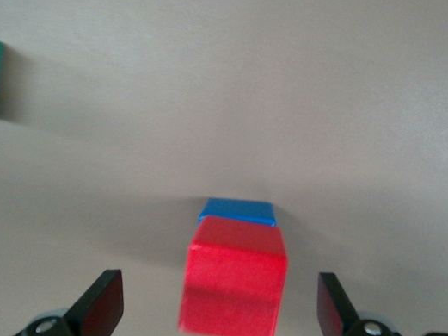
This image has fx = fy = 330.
Q: Need the left-right offset of the red block @ (x=232, y=281) wrt the fingertips. Reply in plain English.
A: 0.2 inches right, roughly.
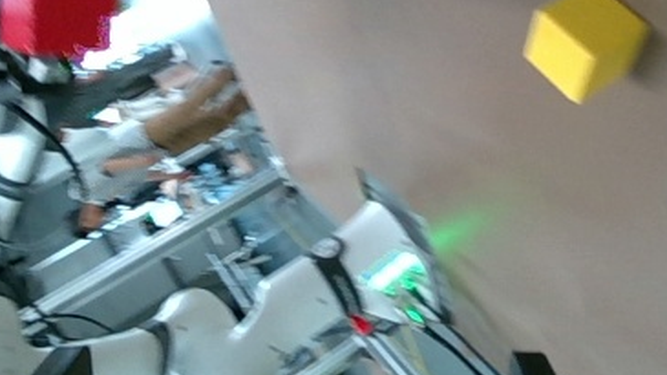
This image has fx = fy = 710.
Q: Need the left-right offset of the red block @ (x=55, y=11) wrt the fingertips. Reply in plain English.
A: 6.3 inches left, roughly.
